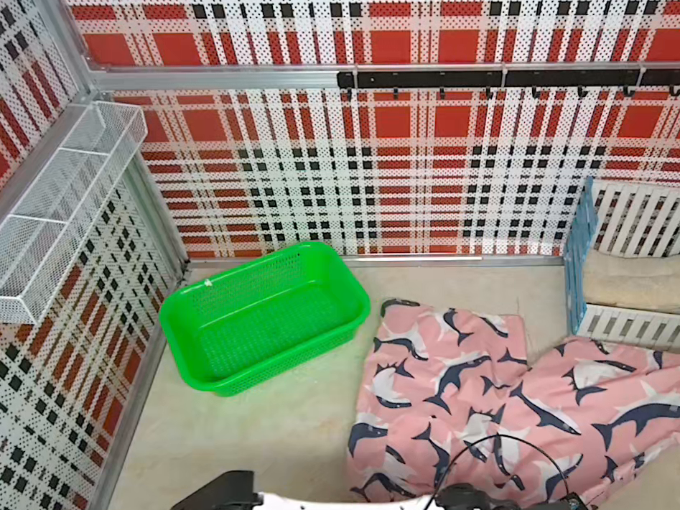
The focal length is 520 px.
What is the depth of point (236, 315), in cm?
112.9
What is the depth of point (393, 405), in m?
0.99
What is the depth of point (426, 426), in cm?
96.5
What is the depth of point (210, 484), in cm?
45.8
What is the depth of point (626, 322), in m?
1.03
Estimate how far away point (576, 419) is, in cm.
92.5
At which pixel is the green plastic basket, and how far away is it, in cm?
(242, 329), 111.0 cm
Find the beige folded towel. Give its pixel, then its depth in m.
(627, 283), 1.100 m
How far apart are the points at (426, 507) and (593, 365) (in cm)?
59.2
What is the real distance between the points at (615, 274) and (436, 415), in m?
0.53
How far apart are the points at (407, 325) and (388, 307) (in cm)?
6.1
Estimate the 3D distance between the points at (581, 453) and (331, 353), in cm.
51.5
